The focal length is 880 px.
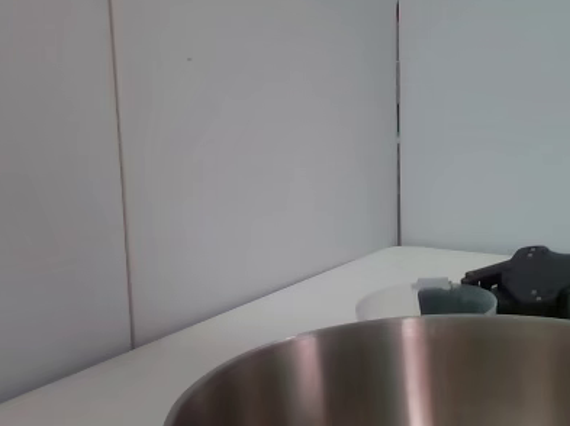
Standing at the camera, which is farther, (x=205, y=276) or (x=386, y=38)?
(x=386, y=38)

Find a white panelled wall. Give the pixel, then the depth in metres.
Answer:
(183,94), 0.674 metres

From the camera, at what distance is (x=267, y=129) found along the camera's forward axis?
2.496ft

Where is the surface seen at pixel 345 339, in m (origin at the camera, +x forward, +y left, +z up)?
(0.385, -0.027, -0.056)

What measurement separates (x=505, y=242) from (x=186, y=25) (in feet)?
1.36

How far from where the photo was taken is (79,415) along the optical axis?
21.21 inches

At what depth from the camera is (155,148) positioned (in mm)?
655

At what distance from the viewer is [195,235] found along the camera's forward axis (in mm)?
698

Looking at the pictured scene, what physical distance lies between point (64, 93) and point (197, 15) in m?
0.14

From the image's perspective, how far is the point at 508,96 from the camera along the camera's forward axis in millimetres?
869

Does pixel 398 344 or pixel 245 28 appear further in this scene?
pixel 245 28

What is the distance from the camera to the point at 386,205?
938 millimetres

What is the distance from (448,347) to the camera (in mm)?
397

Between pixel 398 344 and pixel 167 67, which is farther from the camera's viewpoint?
pixel 167 67

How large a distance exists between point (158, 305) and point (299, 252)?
181 millimetres

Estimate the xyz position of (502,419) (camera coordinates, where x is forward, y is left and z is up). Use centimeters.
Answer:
(38.7, -9.7, -9.2)

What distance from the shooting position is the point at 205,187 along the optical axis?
704mm

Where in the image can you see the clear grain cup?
(456, 300)

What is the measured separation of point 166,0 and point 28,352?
0.868ft
